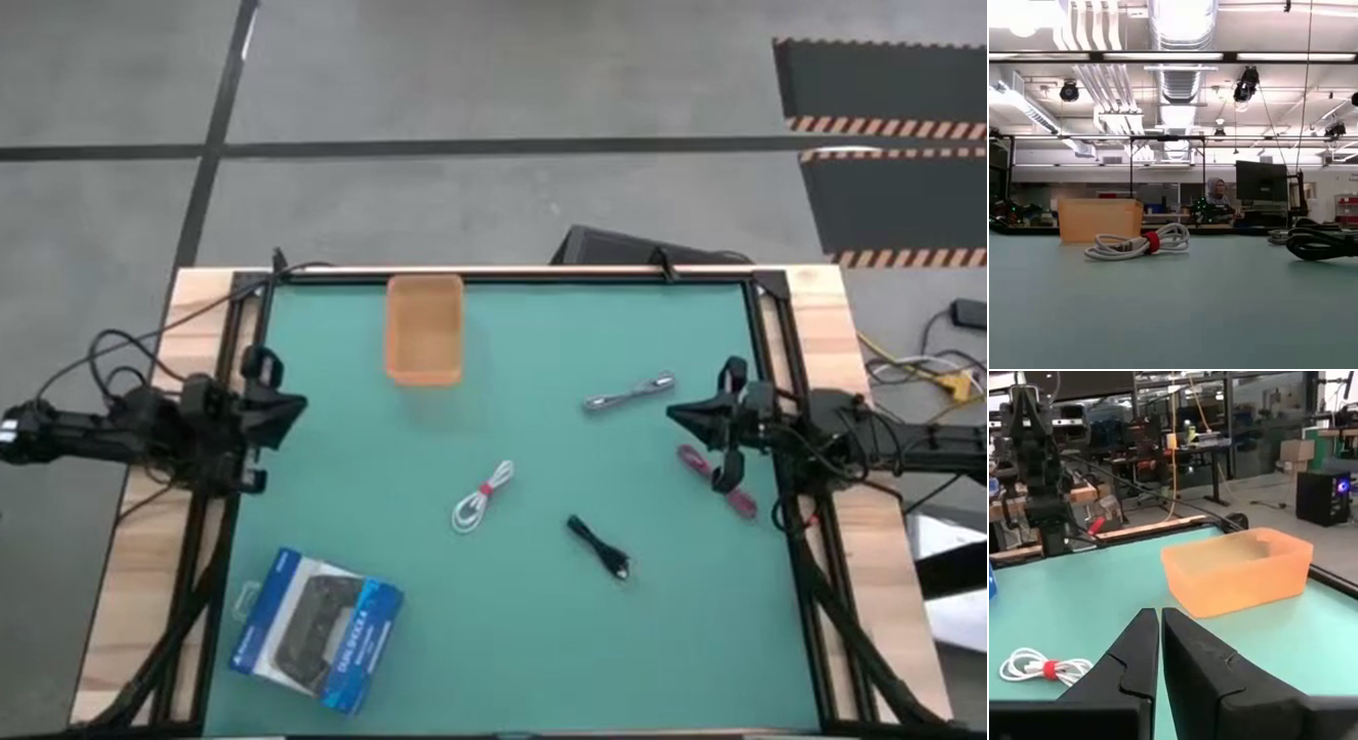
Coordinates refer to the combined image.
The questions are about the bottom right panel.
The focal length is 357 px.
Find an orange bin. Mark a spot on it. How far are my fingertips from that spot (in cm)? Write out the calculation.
Where the fingertips would meet: at (1165, 625), depth ≈ 10.9 cm
Orange bin: at (1237, 569), depth ≈ 44.8 cm
Ahead = object depth − fingertip depth = 44.8 − 10.9 = 33.9 cm
Right of the fingertips ≈ 12.4 cm
Down from the fingertips ≈ -1.3 cm
Total distance = √(ahead² + right² + down²) = √(33.9² + 12.4² + (-1.3)²) = 36.1 cm
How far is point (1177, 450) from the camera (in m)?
4.26
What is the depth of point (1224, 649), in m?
0.08
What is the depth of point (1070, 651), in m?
0.43
